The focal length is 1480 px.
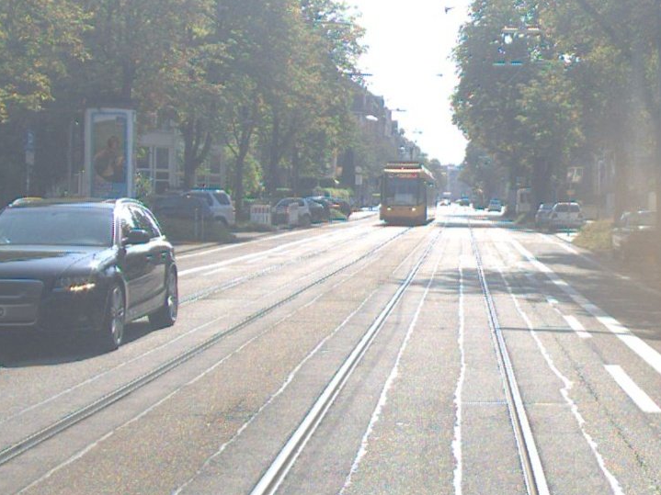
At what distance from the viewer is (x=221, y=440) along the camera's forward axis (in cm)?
938

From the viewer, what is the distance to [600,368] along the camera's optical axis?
1344 cm

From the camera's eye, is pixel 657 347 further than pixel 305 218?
No

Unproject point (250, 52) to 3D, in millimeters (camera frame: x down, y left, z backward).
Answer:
(-7426, 3155, -59754)

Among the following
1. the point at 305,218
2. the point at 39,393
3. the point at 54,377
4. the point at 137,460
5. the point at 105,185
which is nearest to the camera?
the point at 137,460

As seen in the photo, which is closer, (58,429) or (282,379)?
(58,429)

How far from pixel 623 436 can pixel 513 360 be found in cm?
481

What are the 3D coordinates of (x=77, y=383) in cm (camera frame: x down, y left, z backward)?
(104, 203, -1238)

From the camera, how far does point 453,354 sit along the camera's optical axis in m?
14.7

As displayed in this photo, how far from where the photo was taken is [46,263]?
15.1 metres

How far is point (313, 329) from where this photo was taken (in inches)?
680

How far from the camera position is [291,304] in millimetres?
21352

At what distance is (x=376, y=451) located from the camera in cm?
893

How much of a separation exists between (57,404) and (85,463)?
2.56m

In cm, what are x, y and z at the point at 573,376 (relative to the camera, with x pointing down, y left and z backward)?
(107, -211, -1280)

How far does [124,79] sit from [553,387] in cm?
3962

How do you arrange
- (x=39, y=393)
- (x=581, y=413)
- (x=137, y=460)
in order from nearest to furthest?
1. (x=137, y=460)
2. (x=581, y=413)
3. (x=39, y=393)

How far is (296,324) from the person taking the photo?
58.7 ft

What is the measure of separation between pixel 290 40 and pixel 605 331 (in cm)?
4794

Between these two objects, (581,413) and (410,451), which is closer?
(410,451)

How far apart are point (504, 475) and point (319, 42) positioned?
67.0 metres

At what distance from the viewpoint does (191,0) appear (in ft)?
161

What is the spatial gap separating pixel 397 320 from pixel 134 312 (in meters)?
4.32
